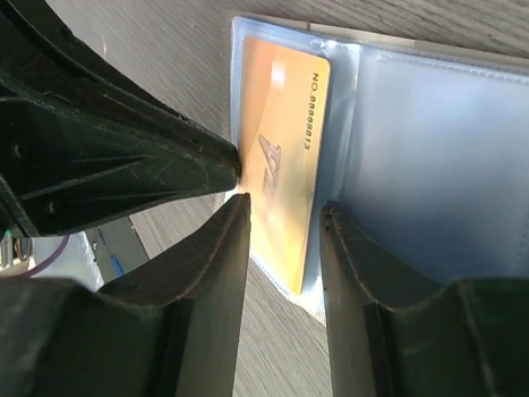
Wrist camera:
- I need to know whether the yellow-orange credit card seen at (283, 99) is less than 0.015 m from the hand's fingertips. Return a boolean.
- false
